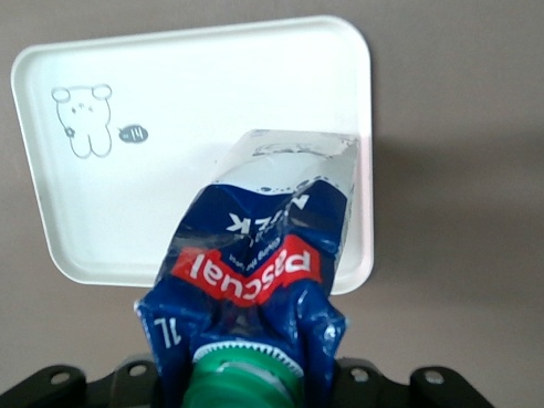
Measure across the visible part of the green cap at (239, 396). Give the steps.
True size ≈ 3.0 cm
Endpoints: (184, 396), (302, 396)
Apparent size = 302 − 184 = 118 px
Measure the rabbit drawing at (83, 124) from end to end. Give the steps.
True size ≈ 6.4 cm
Endpoints: (81, 85), (86, 157)
Apparent size = √((86 − 81)² + (157 − 85)²) = 72 px
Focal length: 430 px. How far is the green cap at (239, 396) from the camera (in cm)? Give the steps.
Depth = focal length × true size / apparent size = 430 × 3.0 / 118 = 10.9 cm
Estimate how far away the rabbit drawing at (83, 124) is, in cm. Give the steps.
Depth = focal length × true size / apparent size = 430 × 6.4 / 72 = 38.2 cm
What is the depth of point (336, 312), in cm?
11.5
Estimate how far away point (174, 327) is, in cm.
11.4
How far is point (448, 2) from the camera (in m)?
0.296
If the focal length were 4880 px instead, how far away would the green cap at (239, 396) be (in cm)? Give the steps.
Depth = focal length × true size / apparent size = 4880 × 3.0 / 118 = 124.1 cm
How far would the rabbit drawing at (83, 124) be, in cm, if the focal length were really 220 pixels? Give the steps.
Depth = focal length × true size / apparent size = 220 × 6.4 / 72 = 19.6 cm
